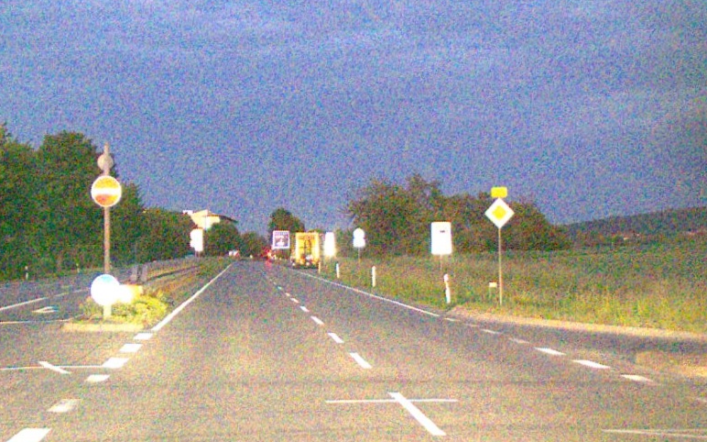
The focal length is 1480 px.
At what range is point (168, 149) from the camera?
30462 millimetres

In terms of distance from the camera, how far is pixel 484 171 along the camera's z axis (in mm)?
41859

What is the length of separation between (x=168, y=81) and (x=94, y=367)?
11.5 meters

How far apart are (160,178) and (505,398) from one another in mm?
15221

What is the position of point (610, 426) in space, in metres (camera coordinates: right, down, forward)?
(2.39, 1.83, 13.95)

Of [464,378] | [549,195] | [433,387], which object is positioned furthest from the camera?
[549,195]

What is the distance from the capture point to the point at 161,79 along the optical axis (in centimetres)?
3033

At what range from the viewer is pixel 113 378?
60.4 ft

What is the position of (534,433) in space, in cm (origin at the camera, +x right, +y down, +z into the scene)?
(161, 181, 1336)

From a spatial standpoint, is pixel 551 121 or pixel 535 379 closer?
pixel 535 379

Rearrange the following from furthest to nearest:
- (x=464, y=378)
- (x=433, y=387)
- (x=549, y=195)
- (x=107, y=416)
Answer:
1. (x=549, y=195)
2. (x=464, y=378)
3. (x=433, y=387)
4. (x=107, y=416)

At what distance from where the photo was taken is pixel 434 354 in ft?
78.5

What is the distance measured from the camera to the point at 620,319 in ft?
109

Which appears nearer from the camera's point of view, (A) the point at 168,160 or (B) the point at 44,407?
(B) the point at 44,407

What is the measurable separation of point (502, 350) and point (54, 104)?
10.6m

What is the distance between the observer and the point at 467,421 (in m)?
14.2

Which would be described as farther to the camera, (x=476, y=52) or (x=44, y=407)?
(x=476, y=52)

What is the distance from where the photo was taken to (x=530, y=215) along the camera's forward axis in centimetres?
4162

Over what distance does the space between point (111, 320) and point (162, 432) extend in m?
17.1

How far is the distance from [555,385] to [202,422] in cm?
629

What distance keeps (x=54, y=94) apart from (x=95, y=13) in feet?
5.89

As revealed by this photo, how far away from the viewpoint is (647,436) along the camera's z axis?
13.3 metres

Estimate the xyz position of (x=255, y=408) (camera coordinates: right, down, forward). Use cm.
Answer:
(-100, 180, 1494)
